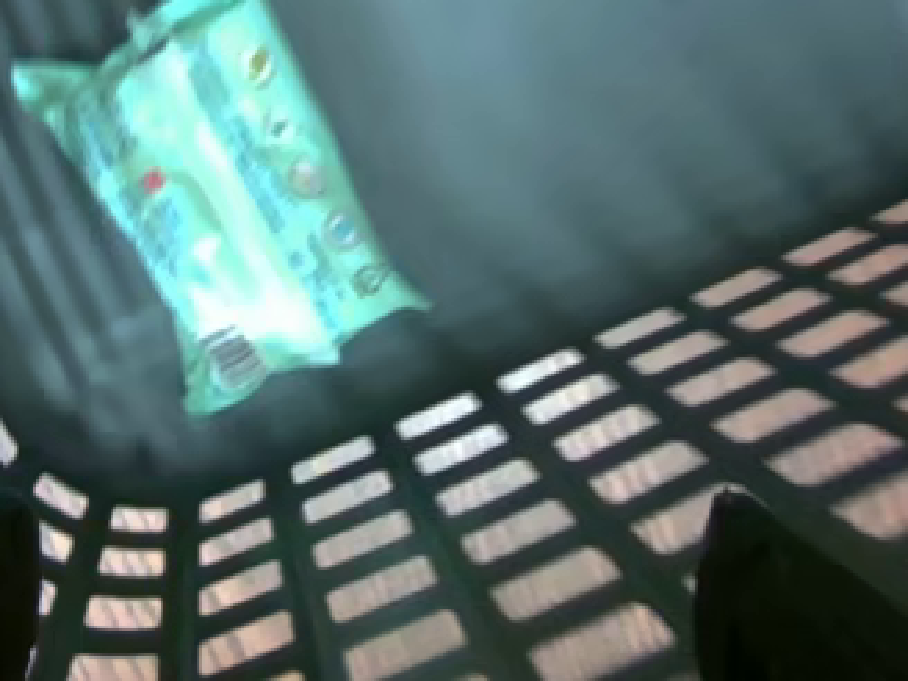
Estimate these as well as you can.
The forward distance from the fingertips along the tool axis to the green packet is 19 centimetres.
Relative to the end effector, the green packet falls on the left.
